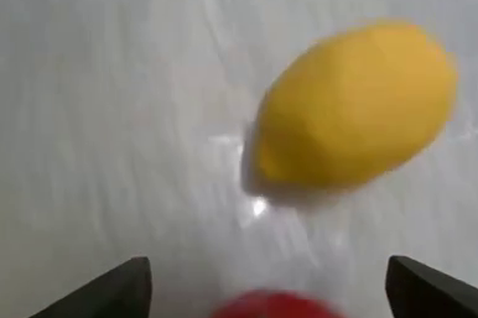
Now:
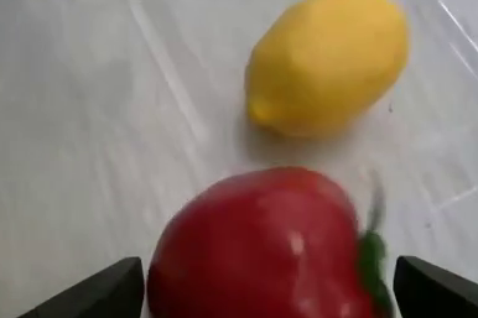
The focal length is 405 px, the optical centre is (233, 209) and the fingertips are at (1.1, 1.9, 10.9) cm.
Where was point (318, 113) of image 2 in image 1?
[334, 177]
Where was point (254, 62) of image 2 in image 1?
[267, 108]
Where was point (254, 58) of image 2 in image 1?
[266, 103]
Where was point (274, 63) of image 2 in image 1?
[286, 123]
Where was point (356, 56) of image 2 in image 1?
[383, 131]
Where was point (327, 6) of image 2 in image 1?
[357, 60]
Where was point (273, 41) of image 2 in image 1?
[289, 92]
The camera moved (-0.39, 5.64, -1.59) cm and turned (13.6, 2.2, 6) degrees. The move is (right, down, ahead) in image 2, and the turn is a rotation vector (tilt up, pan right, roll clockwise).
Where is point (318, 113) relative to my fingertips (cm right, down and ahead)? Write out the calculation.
Match in image 1: (334, 177)
Lens distortion: small
With the camera's turn undone = (334, 177) rotated by (-13.6, -2.2, -6) degrees = (319, 264)
Disparity in y = 264 - 113 = 151 px
Pixels from centre = 264 - 209 = 55 px
Depth = (focal length * move down - pixels from centre * move ahead) / disparity = (405 * 5.64 - 55 * (-1.59)) / 151 = (2284.2 - (-87.45)) / 151 = 2371.65 / 151 = 15.7 cm
Right of the camera = (x - centre x) * depth / focal length = (318 - 233) * 15.7 / 405 = 3.3 cm
Down from the camera = (y - centre y) * depth / focal length = (113 - 209) * 15.7 / 405 = -3.7 cm
From the fingertips = (right, down, depth) - fingertips = (3.3, -3.7, 15.7) - (1.1, 1.9, 10.9) = (2.2, -5.6, 4.8) cm
Between the fingers? no
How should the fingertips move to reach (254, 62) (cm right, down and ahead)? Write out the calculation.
Match in image 1: (267, 108)
Lens distortion: small
With the camera's turn undone = (267, 108) rotated by (-13.6, -2.2, -6) degrees = (245, 204)
Disparity in y = 204 - 62 = 142 px
Pixels from centre = 204 - 209 = -5 px
Depth = (focal length * move down - pixels from centre * move ahead) / disparity = (405 * 5.64 - (-5) * (-1.59)) / 142 = (2284.2 - 7.95) / 142 = 2276.25 / 142 = 16.0 cm
Right of the camera = (x - centre x) * depth / focal length = (254 - 233) * 16.0 / 405 = 0.8 cm
Down from the camera = (y - centre y) * depth / focal length = (62 - 209) * 16.0 / 405 = -5.8 cm
From the fingertips = (right, down, depth) - fingertips = (0.8, -5.8, 16.0) - (1.1, 1.9, 10.9) = (-0.3, -7.7, 5.1) cm
Between the fingers? no
